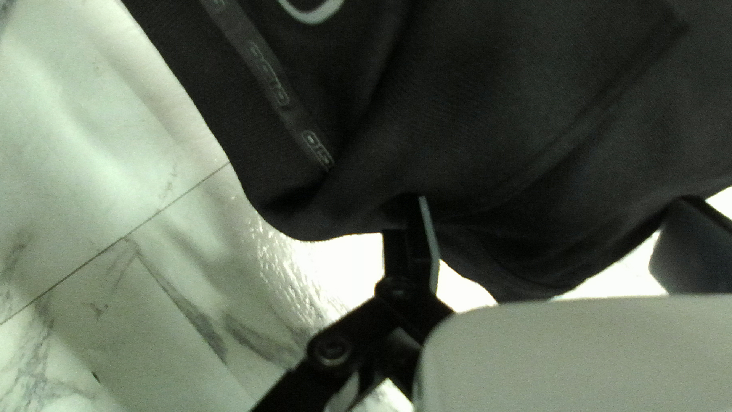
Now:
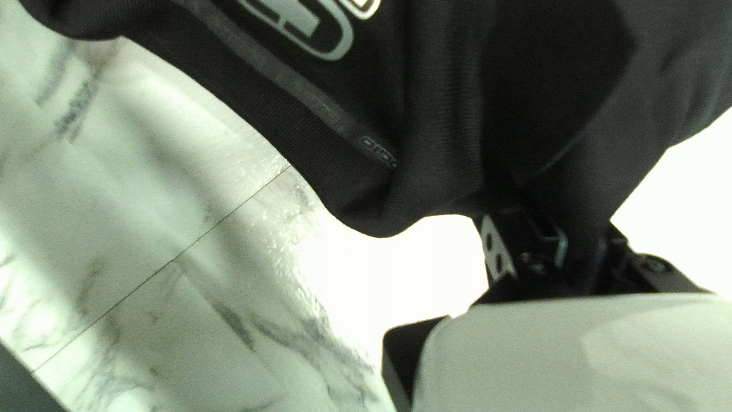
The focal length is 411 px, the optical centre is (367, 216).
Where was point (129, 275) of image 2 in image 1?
[65, 253]
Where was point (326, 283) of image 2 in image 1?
[327, 284]
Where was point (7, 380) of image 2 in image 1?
out of view
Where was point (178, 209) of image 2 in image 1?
[131, 170]
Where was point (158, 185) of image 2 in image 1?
[105, 135]
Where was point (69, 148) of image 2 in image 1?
out of view
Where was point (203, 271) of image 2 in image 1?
[163, 255]
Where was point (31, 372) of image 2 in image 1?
out of view
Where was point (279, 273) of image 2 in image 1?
[265, 266]
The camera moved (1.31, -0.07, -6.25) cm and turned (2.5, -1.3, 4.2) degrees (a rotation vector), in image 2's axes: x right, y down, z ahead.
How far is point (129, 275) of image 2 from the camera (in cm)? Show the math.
In image 1: (65, 253)
Lens distortion: small
Corrected for the turn = (65, 253) rotated by (-2.5, 1.3, -4.2) degrees = (81, 292)
Shift in x = 81 − 129 = -48 px
Pixels from centre = 81 − 367 = -286 px
Depth = (focal length × move right − pixels from centre × move ahead) / shift = (411 × 1.31 − (-286) × (-6.25)) / (-48) = (538.41 − 1787.5) / (-48) = -1249.09 / (-48) = 26.0 cm
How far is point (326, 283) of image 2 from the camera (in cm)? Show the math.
In image 1: (327, 284)
Lens distortion: small
Corrected for the turn = (327, 284) rotated by (-2.5, 1.3, -4.2) degrees = (342, 305)
Shift in y = 305 − 283 = 22 px
Pixels from centre = 305 − 216 = 89 px
Depth = (focal length × move down − pixels from centre × move ahead) / shift = (411 × (-0.07) − 89 × (-6.25)) / 22 = (-28.77 − (-556.25)) / 22 = 527.48 / 22 = 24.0 cm
